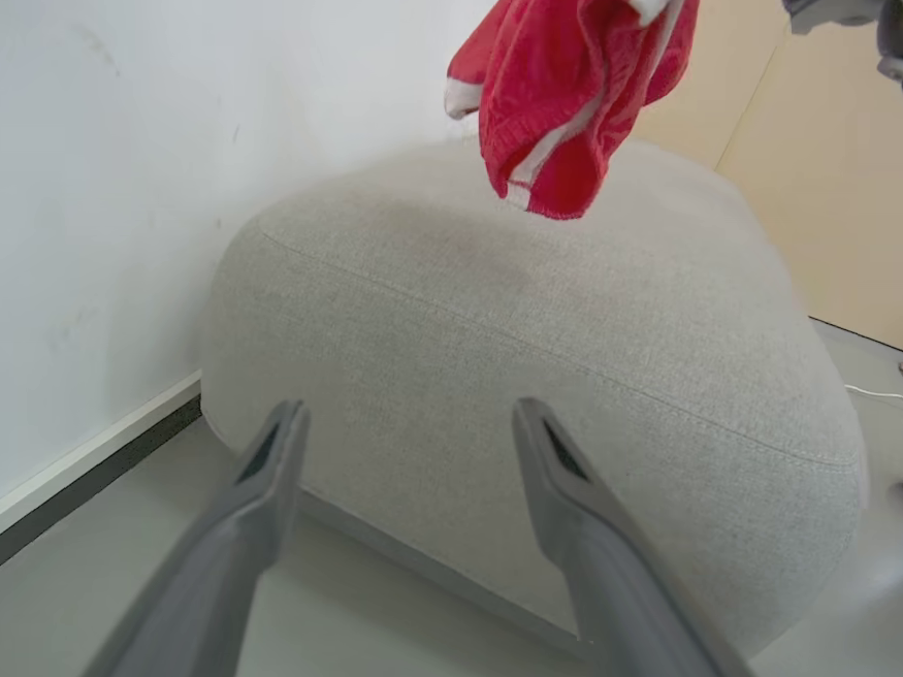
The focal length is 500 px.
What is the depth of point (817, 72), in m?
1.181
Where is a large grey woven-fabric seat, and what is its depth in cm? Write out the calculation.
Position in the image: (416, 303)
Endpoints: (262, 213), (855, 524)
Span in the image = sqrt((855 - 262)**2 + (524 - 213)**2) = 670 px
True span ~ 50.6 cm
Distance from the camera = focal length * true span / span in the image = 500 * 50.6 / 670 = 37.8 cm
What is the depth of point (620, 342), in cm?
36.0
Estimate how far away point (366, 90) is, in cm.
73.1
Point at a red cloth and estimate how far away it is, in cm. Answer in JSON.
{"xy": [572, 56], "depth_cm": 26.6}
